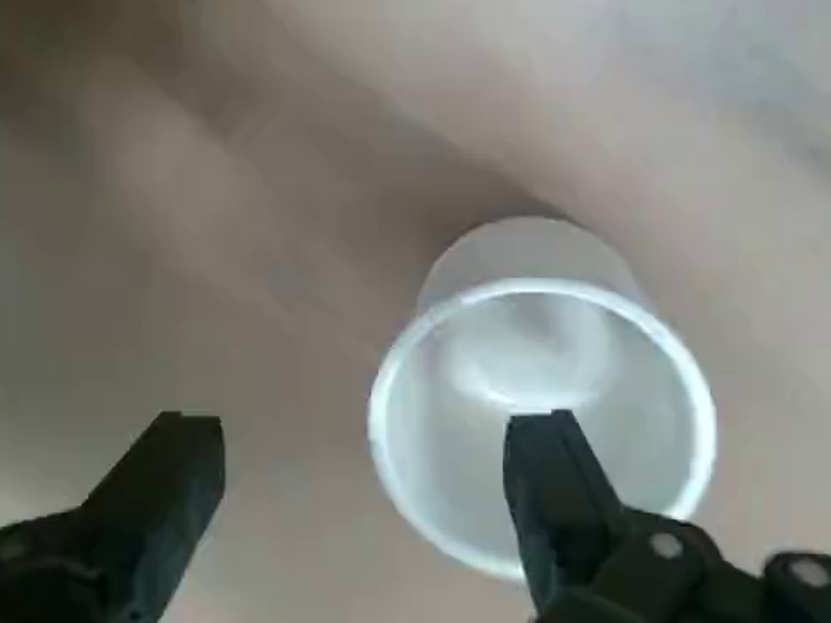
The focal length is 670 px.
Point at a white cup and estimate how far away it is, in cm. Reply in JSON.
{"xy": [534, 321], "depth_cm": 26.4}
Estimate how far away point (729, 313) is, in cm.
25.5
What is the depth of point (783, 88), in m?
0.233
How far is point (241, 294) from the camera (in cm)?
28.2
